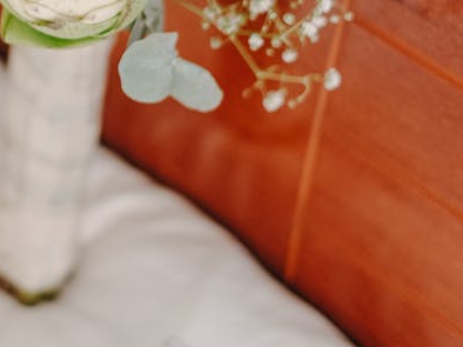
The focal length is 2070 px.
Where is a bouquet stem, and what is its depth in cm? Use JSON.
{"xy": [45, 165], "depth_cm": 102.8}
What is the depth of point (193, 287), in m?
1.049
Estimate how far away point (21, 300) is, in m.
1.060
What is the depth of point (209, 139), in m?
1.096
